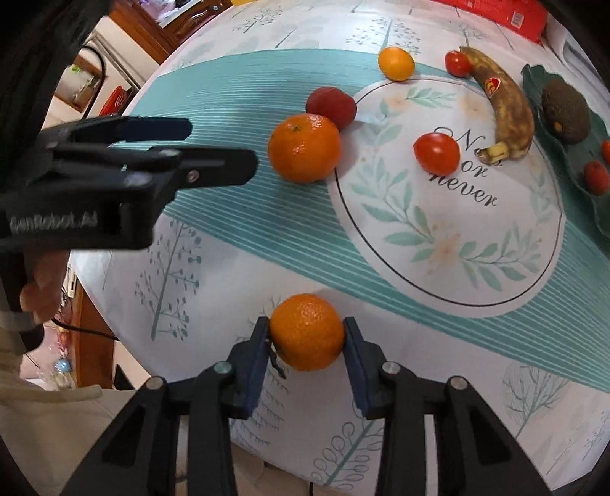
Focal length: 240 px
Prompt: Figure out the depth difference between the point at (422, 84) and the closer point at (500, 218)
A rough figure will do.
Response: 26mm

